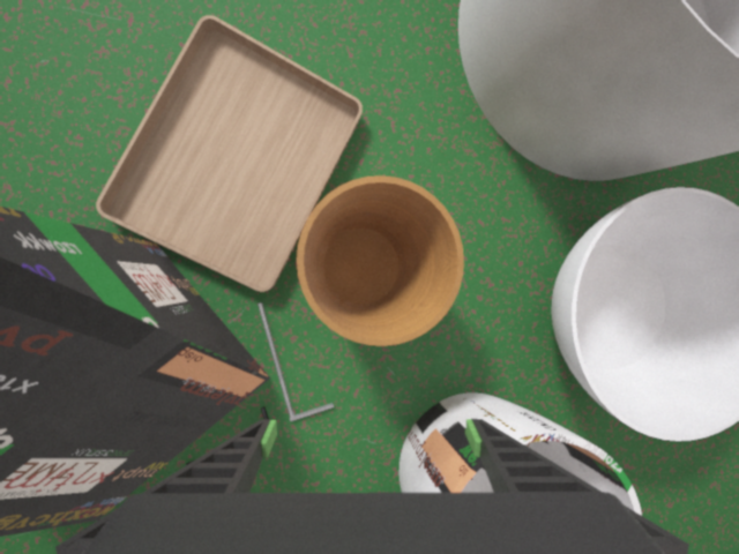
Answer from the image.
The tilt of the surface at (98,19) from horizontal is 0 deg.
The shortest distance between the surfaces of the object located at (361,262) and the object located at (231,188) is 14 mm.
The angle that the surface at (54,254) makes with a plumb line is 0 deg.
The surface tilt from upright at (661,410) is 24 deg.
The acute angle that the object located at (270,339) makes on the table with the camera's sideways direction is 75 deg.
